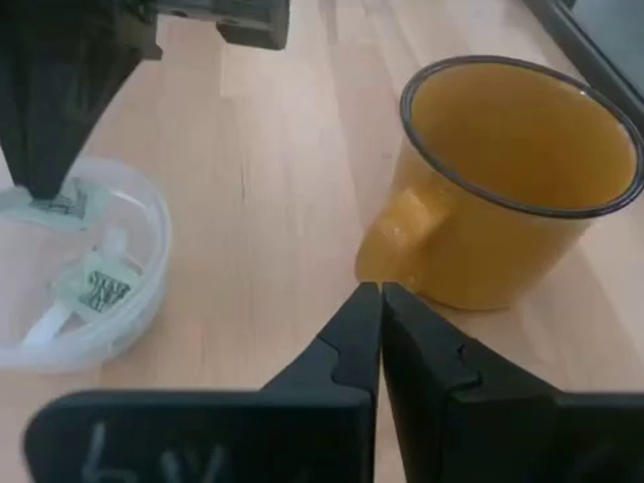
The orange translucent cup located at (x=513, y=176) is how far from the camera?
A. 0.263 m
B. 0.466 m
A.

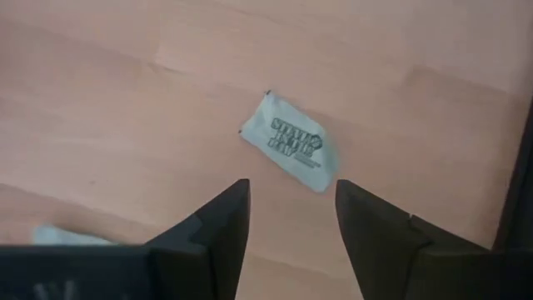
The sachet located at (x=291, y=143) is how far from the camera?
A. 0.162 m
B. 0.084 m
A.

